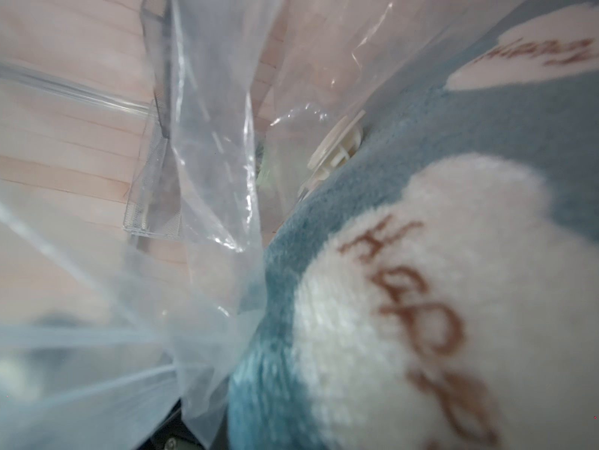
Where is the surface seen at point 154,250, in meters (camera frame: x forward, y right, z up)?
(0.685, -0.427, -0.070)

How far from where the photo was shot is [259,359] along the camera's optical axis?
6.6cm

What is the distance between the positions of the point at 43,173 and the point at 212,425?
2.873ft

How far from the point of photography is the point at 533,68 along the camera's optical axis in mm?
94

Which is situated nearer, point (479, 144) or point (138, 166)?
point (479, 144)

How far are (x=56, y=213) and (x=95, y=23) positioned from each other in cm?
43.3

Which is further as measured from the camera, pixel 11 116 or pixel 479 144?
pixel 11 116

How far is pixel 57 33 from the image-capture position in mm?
505

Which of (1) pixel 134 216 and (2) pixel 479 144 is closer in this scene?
(2) pixel 479 144

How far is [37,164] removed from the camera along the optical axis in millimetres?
609

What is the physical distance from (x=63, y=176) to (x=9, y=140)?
0.163 meters

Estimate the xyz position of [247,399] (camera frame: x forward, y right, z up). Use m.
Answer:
(0.070, -0.015, -0.046)

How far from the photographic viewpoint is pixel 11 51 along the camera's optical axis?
21.43 inches

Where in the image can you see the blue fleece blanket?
[429, 312]

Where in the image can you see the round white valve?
[334,147]

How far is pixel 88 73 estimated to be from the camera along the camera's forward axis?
60.1cm

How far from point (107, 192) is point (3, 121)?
32.1cm

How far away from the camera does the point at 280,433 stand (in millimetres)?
61

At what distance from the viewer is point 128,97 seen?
0.674m
